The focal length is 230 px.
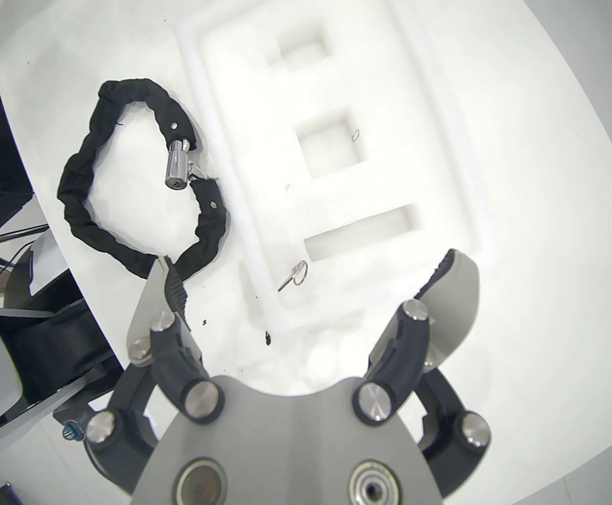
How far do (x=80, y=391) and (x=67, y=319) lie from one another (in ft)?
0.604

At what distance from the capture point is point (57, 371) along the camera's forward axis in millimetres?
494

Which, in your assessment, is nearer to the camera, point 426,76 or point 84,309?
point 426,76

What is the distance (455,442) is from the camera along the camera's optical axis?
0.061 meters

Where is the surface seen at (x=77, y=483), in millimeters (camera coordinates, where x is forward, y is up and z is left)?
(1095, -1301, 1170)

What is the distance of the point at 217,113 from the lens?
20.8 centimetres

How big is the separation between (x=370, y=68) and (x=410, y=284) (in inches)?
7.72

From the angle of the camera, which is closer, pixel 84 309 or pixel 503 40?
pixel 503 40

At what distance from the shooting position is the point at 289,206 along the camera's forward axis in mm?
209

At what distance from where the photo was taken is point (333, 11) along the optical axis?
0.659 ft

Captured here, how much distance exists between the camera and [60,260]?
21.24 inches

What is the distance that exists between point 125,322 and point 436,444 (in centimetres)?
32.2

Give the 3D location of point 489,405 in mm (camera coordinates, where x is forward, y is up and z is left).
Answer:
(225, -172, -213)

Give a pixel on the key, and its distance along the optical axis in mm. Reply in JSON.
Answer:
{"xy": [293, 274], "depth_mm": 208}

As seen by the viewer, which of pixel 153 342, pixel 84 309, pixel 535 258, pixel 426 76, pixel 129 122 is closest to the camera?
pixel 153 342

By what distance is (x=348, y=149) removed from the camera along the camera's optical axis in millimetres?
203

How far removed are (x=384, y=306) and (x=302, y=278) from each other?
3.87 inches

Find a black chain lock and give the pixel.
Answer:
[177,165]

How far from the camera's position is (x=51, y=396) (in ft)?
1.400
